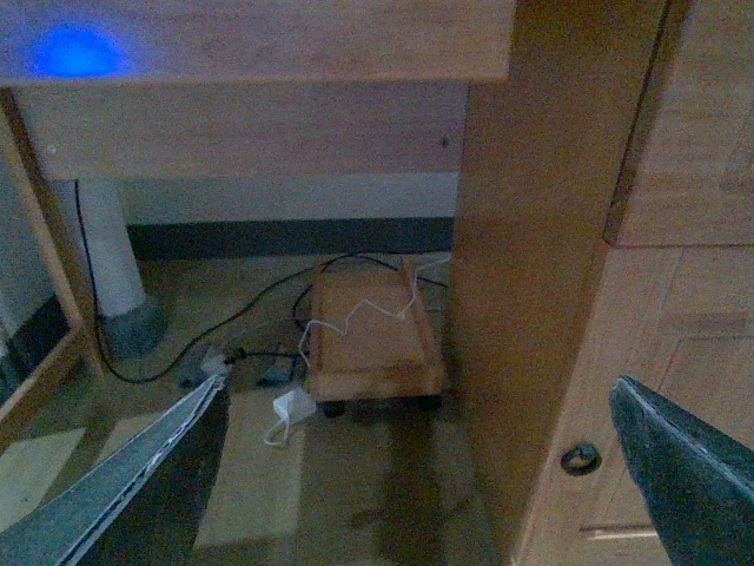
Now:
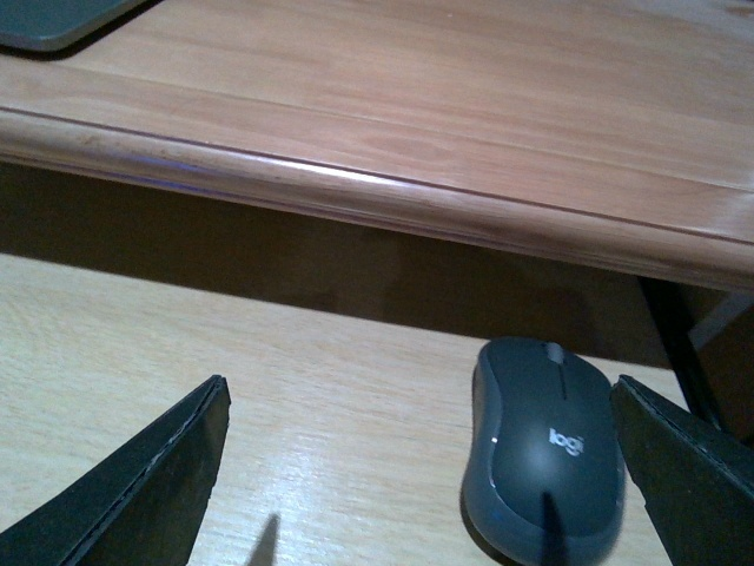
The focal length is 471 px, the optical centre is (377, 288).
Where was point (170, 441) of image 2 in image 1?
on the gripper
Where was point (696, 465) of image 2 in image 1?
on the gripper
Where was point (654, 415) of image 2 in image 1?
on the gripper
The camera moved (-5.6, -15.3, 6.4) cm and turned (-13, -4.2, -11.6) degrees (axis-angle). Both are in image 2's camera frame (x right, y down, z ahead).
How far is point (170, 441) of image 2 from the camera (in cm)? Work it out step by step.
In image 1: it moves with the camera, so can't triangulate
Depth by eye ~ 7.8 cm
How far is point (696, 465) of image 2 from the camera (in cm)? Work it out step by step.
In image 1: it moves with the camera, so can't triangulate
Depth by eye ~ 7.7 cm
